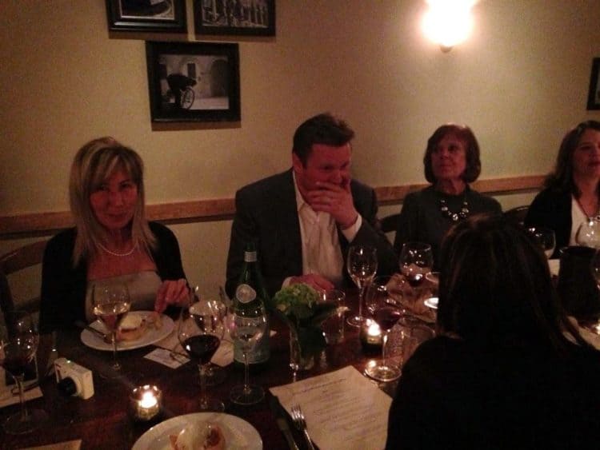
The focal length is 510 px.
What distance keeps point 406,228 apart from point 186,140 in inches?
48.1

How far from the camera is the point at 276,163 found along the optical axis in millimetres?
2816

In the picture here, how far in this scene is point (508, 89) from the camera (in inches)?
130

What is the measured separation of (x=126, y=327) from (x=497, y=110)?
9.19 ft

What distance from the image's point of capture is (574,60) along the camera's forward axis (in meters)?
3.42

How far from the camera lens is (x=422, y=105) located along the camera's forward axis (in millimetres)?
3102

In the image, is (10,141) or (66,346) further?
(10,141)

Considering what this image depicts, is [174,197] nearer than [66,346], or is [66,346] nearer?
[66,346]

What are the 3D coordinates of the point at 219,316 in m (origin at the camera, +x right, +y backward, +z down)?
(-0.19, -1.22, 0.22)

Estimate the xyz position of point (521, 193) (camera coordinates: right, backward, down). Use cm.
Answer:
(155, -355, -22)

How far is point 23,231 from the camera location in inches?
95.4

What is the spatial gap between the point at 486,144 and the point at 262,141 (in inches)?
61.0

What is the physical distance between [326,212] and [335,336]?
72 cm

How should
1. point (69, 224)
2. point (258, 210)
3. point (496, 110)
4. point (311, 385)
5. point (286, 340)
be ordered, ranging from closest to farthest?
point (311, 385)
point (286, 340)
point (258, 210)
point (69, 224)
point (496, 110)

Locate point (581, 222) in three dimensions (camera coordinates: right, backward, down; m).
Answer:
(1.41, -2.54, -0.01)

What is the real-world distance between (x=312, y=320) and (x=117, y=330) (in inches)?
20.1

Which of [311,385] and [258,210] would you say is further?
[258,210]

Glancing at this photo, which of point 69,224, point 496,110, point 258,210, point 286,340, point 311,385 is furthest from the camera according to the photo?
point 496,110

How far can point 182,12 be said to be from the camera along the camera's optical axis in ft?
7.95

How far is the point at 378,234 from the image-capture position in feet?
6.73

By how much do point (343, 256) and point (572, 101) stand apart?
241cm

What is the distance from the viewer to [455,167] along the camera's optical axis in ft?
8.37

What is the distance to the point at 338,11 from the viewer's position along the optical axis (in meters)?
2.74
